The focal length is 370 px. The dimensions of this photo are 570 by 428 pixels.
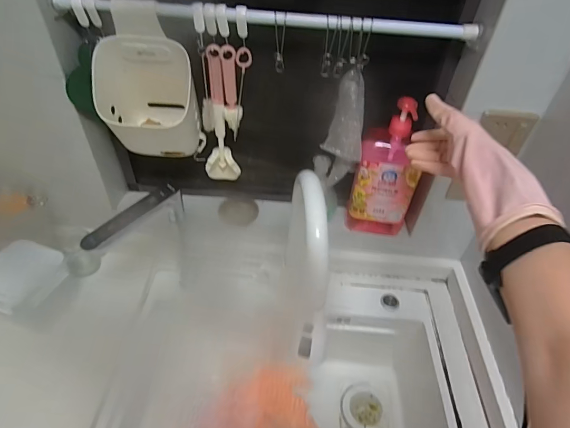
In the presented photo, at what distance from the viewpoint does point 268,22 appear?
534 millimetres

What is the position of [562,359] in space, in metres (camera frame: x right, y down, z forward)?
(0.198, 0.104, 0.259)

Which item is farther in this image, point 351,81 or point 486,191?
point 351,81

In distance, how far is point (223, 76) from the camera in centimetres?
59.8

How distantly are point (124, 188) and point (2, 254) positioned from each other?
0.24m

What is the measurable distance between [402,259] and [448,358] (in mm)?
239

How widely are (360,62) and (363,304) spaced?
487 millimetres

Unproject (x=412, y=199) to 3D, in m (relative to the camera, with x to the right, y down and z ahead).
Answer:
(0.247, -0.028, 0.709)

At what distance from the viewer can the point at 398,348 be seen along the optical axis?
764 mm

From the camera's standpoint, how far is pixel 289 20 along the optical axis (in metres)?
0.53

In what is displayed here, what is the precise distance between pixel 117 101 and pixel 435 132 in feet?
1.75

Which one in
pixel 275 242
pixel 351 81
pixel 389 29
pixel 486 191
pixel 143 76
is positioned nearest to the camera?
pixel 486 191

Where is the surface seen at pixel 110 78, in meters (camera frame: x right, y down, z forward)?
(-0.291, -0.226, 0.620)

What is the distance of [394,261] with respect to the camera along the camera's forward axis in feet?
2.84

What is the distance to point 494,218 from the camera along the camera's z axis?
1.179 ft

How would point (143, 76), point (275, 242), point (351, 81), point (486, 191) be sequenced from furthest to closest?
point (275, 242) > point (143, 76) > point (351, 81) > point (486, 191)

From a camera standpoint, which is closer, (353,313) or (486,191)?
(486,191)

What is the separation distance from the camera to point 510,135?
0.58m

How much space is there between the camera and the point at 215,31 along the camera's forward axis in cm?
55.2

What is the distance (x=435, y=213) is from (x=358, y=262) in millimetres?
212

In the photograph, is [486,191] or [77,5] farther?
[77,5]

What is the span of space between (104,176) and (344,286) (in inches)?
21.44

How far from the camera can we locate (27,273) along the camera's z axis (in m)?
0.67
